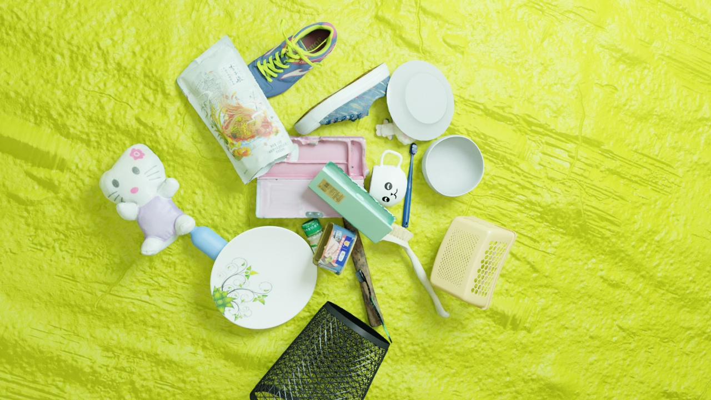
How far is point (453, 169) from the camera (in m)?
1.087
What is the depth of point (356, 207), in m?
0.986
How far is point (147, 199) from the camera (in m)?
0.976
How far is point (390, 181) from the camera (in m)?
1.048
